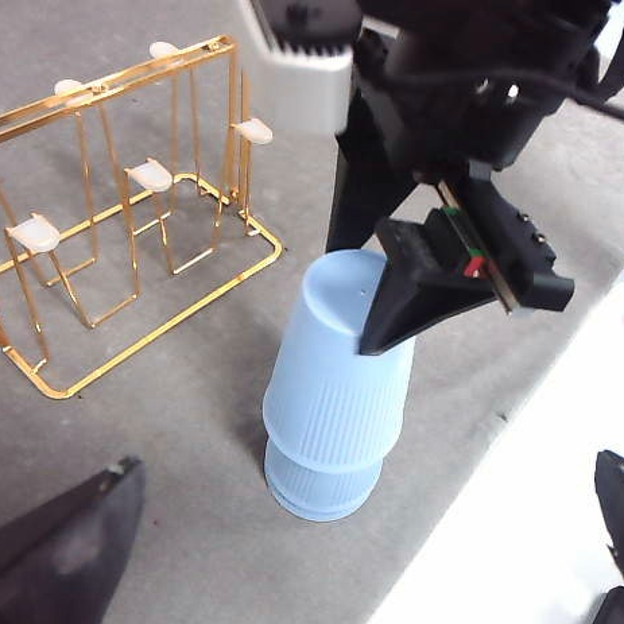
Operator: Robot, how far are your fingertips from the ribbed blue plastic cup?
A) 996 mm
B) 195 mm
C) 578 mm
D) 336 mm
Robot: B) 195 mm
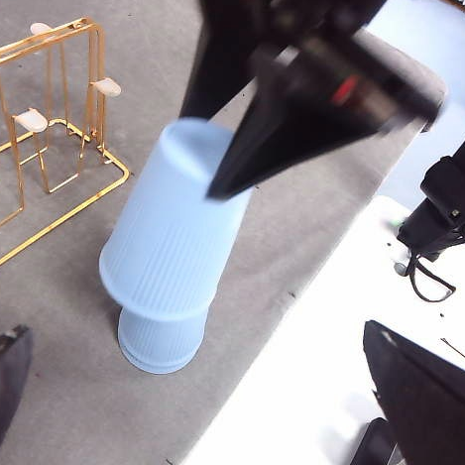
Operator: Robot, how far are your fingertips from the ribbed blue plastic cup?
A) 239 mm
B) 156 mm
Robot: B) 156 mm
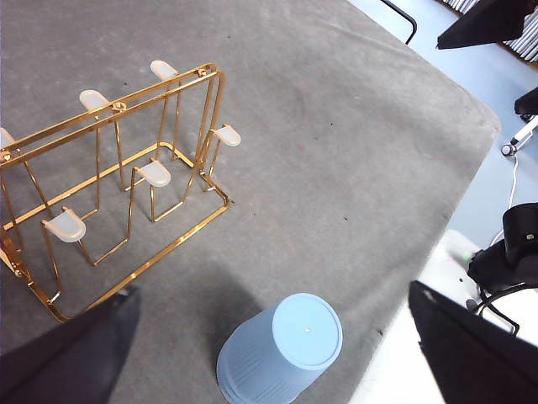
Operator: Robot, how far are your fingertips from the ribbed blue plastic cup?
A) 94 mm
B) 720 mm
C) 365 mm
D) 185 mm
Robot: D) 185 mm
